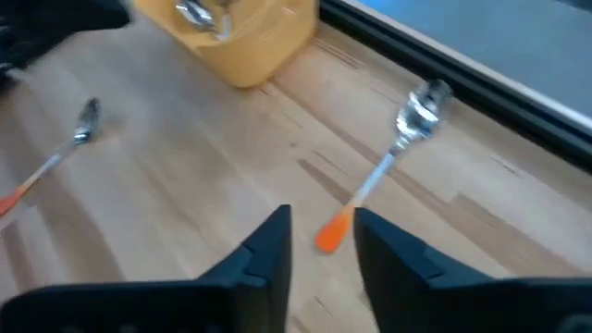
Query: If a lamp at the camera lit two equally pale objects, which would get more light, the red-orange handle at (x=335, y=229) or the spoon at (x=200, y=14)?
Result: the red-orange handle
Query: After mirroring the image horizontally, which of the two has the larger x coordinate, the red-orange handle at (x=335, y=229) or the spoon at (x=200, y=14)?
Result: the spoon
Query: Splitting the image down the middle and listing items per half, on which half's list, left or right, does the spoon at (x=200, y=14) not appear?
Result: right
